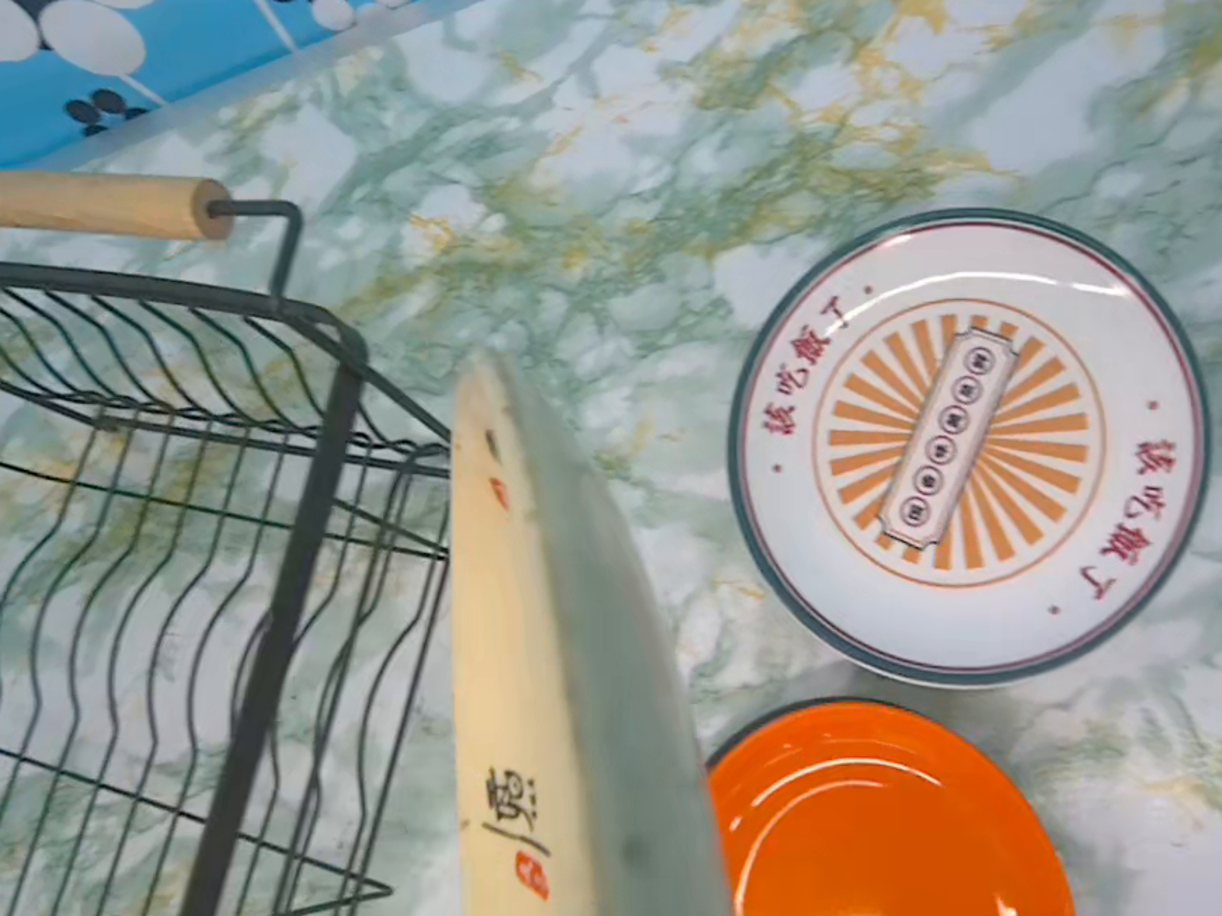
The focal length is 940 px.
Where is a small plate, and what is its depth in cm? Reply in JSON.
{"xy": [971, 417], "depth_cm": 37.1}
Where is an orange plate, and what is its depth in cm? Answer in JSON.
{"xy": [887, 849], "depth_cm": 35.3}
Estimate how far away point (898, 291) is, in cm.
39.2
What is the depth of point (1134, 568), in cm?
33.4
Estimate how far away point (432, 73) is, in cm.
54.5
